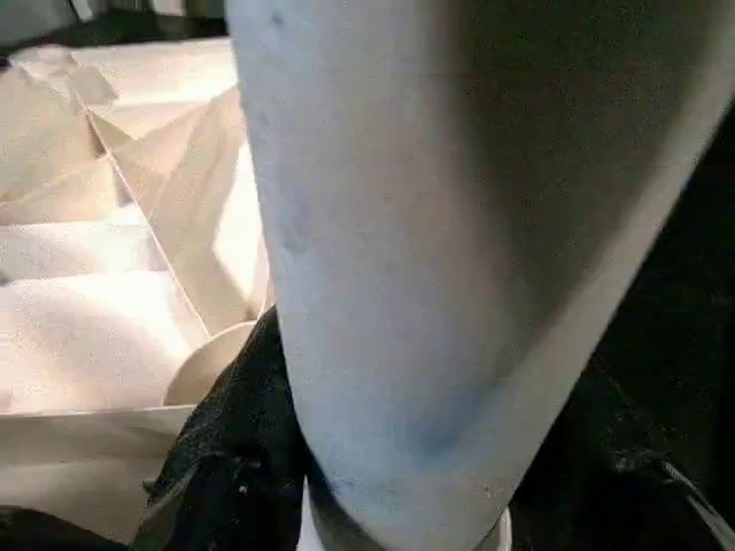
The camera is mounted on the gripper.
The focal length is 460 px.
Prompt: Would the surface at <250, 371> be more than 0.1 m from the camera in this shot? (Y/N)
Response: N.

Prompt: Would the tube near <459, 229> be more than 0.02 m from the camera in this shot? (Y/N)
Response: Y.

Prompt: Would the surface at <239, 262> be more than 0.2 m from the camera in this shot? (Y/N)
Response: Y.

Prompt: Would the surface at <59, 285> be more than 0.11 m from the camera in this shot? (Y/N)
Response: Y.

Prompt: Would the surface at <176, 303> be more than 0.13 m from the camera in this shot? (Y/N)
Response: Y.

